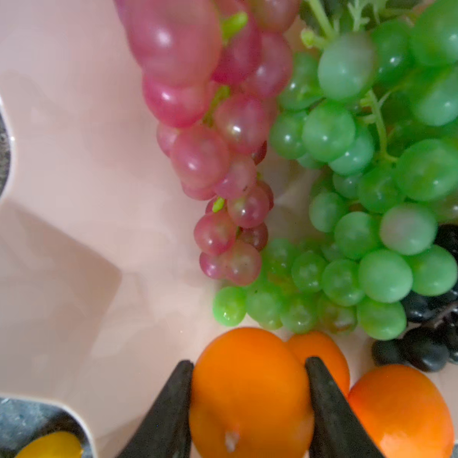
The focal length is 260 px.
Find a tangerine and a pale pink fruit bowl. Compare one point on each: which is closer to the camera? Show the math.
Tangerine: at (252, 417), depth ≈ 7.0 cm
Pale pink fruit bowl: at (66, 307), depth ≈ 9.6 cm
Comparison: 7.0 < 9.6
Answer: tangerine
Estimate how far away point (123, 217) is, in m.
0.111
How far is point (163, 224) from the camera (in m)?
0.124
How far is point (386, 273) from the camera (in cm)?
9.2
